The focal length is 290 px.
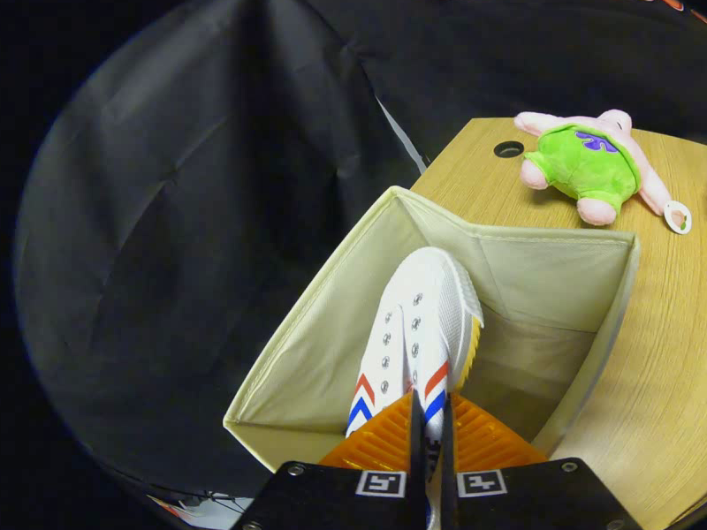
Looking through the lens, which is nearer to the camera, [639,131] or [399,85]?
[639,131]

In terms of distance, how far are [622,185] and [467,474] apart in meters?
0.362

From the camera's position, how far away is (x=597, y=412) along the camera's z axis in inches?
6.58

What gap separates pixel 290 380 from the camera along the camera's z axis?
0.238 m

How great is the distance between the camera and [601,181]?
226mm

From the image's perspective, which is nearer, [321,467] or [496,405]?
[321,467]

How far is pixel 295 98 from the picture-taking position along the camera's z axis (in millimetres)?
683

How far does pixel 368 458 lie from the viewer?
0.081 metres

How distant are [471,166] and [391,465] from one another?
557 millimetres

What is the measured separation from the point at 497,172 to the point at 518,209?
11.8cm

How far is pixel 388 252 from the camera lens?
0.270m

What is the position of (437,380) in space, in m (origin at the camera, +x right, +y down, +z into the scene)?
(0.037, 0.062, 0.121)

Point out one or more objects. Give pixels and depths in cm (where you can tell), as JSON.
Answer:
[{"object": "bench", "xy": [699, 344]}, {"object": "plush toy", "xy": [589, 162], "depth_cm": 22.9}, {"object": "storage box", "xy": [301, 361], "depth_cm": 24.1}, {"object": "white shoe", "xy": [425, 326]}]

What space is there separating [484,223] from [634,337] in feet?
0.923

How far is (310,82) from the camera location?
0.667 m

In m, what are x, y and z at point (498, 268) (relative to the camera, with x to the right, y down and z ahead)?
(0.115, 0.003, 0.210)

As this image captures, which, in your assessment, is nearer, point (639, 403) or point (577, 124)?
point (639, 403)

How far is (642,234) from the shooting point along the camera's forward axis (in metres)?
0.226
